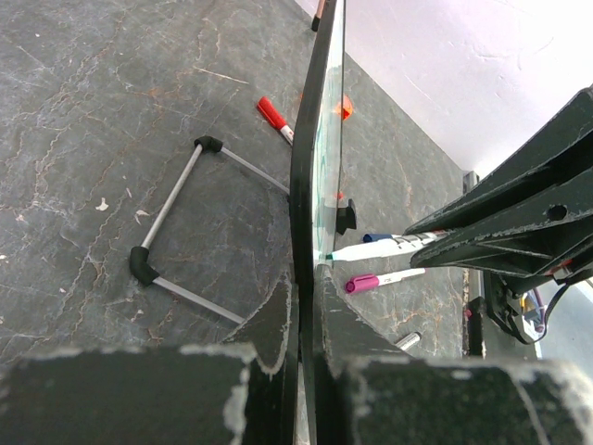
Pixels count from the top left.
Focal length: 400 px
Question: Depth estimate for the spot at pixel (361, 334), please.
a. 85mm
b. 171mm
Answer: a. 85mm

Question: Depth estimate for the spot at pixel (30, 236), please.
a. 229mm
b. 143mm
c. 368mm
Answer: a. 229mm

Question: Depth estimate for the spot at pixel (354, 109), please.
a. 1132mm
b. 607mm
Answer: b. 607mm

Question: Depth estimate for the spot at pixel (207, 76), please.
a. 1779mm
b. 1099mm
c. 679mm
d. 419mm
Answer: d. 419mm

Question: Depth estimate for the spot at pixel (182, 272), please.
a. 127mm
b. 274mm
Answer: b. 274mm

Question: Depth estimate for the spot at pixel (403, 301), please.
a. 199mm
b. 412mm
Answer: b. 412mm

